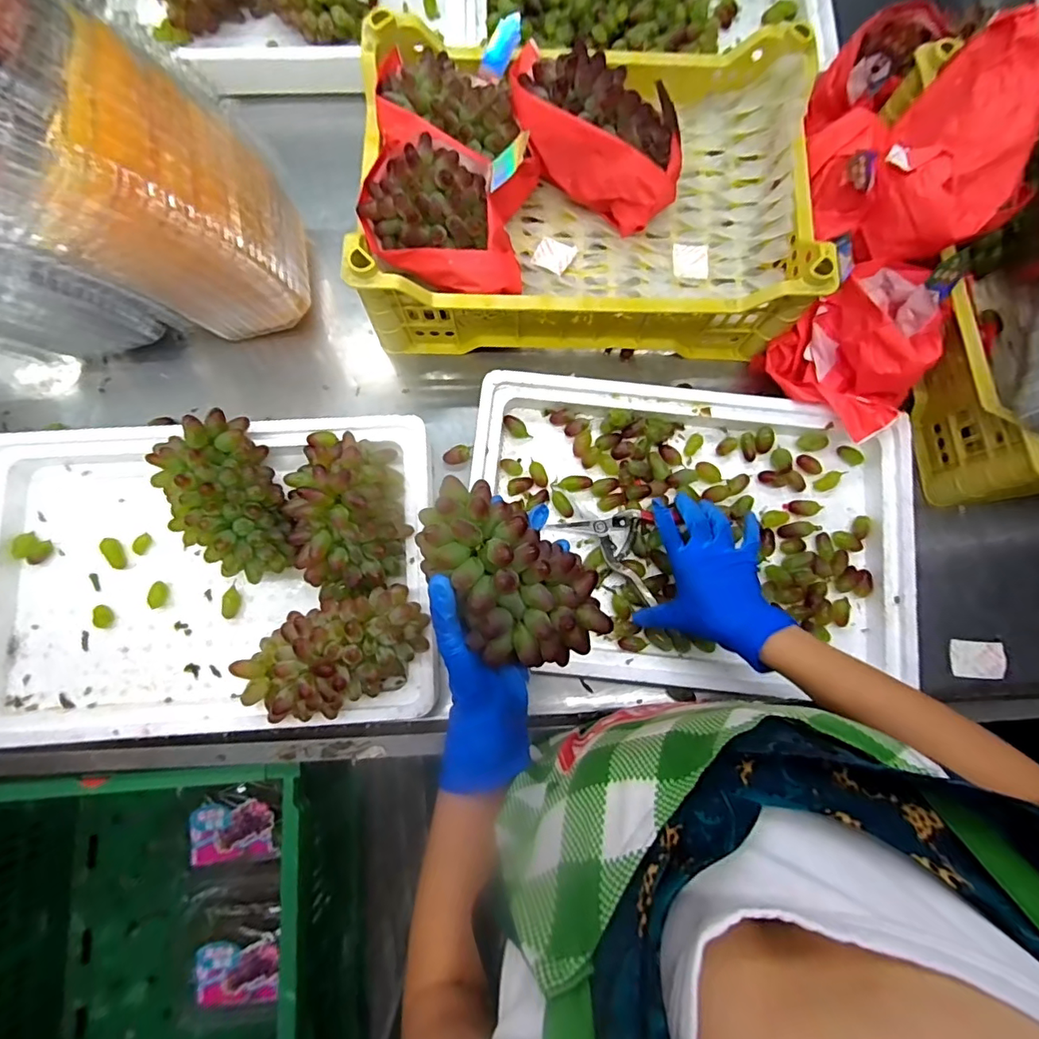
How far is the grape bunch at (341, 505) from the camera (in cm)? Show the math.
Opposite edges: (349, 432), (349, 596)
Real size ~ 15.5 cm
Size in pixels = 596 - 432 = 164 px
Focal length ~ 510 px
Distance from the camera = focal length * real size / size in pixels = 510 * 15.5 / 164 = 48.2 cm
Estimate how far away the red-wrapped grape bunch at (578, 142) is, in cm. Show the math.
Opposite edges: (511, 96), (676, 194)
Real size ~ 19.9 cm
Size in pixels = sqrt((676 - 511)**2 + (194 - 96)**2) = 192 px
Distance from the camera = focal length * real size / size in pixels = 510 * 19.9 / 192 = 52.9 cm
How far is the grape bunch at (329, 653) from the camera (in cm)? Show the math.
Opposite edges: (241, 700), (426, 614)
Real size ~ 18.7 cm
Size in pixels = sqrt((426 - 241)**2 + (700 - 614)**2) = 204 px
Distance from the camera = focal length * real size / size in pixels = 510 * 18.7 / 204 = 46.8 cm
